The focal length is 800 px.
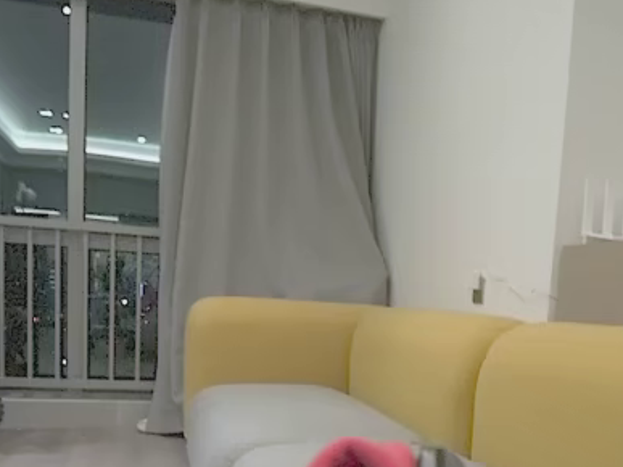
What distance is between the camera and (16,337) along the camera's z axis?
4.005 meters

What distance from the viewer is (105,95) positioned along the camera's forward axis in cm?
422.3

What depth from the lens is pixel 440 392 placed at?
2.115 m

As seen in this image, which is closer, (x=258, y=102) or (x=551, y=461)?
(x=551, y=461)

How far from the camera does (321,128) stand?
3967mm

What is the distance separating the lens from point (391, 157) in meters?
3.803

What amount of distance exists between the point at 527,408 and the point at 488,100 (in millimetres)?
1397

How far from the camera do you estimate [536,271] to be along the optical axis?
2.321m

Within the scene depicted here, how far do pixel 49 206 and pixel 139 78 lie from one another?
779 mm

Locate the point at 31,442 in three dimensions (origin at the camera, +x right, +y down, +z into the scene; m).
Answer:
(-1.157, 0.878, 3.396)

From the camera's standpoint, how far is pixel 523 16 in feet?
8.525

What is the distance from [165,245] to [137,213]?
13.90 inches

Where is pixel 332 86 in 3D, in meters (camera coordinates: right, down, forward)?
(0.115, -0.697, 4.023)

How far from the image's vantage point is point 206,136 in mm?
3925

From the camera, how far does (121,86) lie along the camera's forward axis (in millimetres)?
4235

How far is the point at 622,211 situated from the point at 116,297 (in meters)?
2.661

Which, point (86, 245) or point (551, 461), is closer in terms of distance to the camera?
point (551, 461)

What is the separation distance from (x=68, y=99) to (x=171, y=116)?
22.28 inches

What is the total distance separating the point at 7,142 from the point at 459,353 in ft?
9.420

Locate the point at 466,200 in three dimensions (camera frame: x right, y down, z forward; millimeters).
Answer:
(563, -114, 2895)
